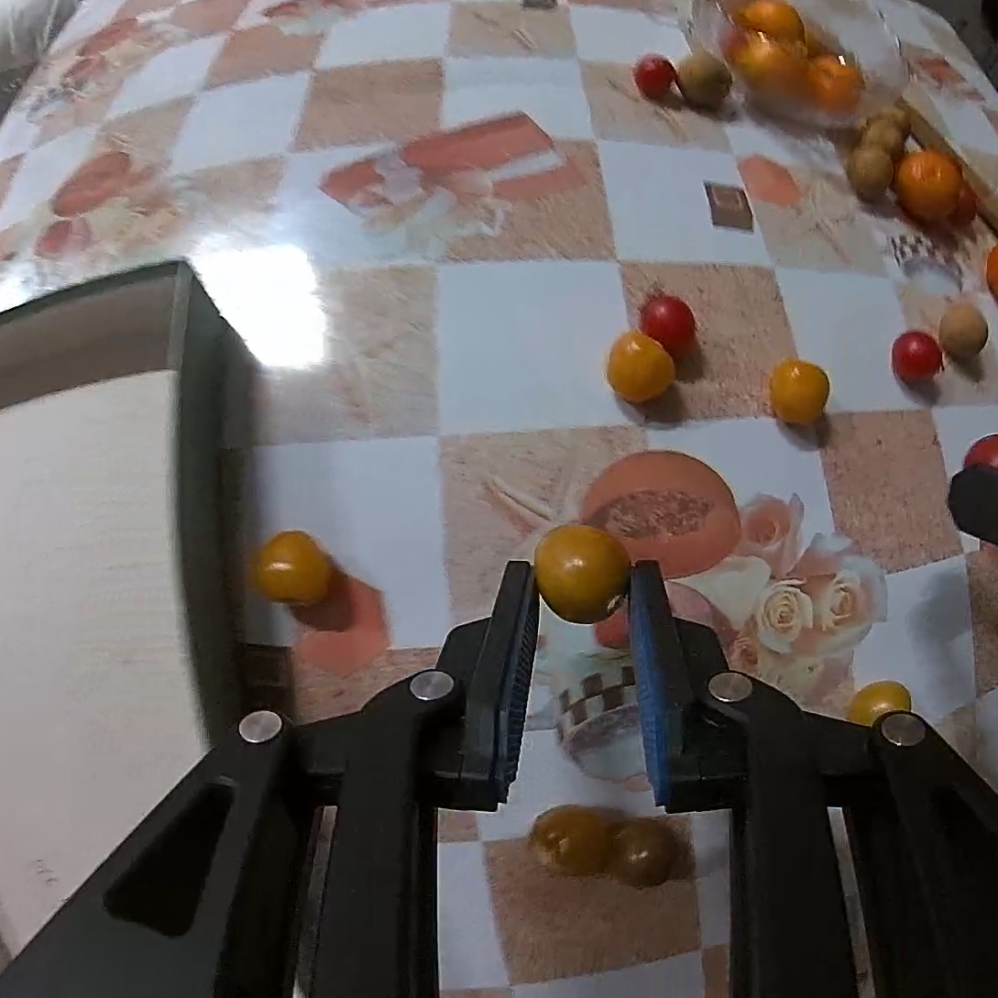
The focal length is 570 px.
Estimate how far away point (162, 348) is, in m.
0.160
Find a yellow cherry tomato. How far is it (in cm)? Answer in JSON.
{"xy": [295, 569], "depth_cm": 13.7}
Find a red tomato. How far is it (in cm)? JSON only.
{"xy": [667, 321], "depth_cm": 18.0}
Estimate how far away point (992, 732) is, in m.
0.170
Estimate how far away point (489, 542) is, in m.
0.164
